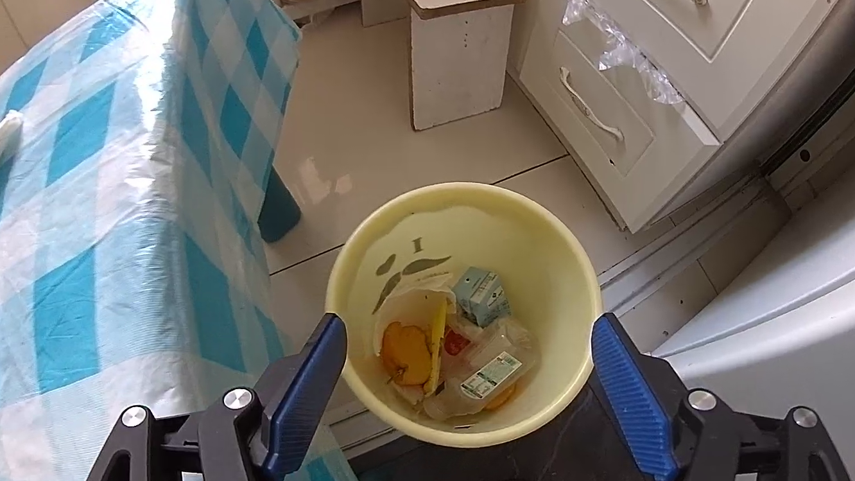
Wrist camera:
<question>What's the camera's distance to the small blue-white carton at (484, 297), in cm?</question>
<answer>The small blue-white carton at (484, 297) sits about 43.2 cm away.</answer>
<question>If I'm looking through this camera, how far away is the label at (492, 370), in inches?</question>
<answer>About 15.9 in from the camera.</answer>
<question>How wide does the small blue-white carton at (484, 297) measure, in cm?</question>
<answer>5.4 cm wide.</answer>
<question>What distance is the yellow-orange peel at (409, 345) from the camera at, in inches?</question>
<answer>Roughly 17.7 in from the viewpoint.</answer>
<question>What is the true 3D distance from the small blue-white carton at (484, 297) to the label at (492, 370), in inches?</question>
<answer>Just about 3.3 in.</answer>
